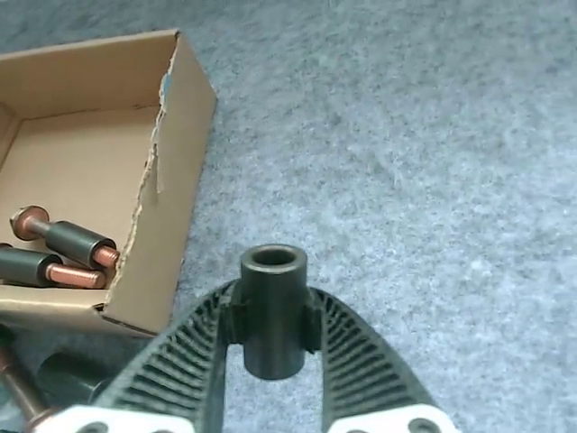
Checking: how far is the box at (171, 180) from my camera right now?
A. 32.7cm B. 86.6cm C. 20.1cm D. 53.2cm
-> C. 20.1cm
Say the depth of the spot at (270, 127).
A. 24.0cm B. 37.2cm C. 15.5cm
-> A. 24.0cm
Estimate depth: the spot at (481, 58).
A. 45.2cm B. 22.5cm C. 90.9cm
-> B. 22.5cm
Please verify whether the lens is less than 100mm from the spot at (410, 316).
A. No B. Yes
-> A. No
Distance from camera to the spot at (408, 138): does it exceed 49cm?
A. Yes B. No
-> B. No
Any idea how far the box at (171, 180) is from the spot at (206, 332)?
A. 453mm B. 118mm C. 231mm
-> B. 118mm
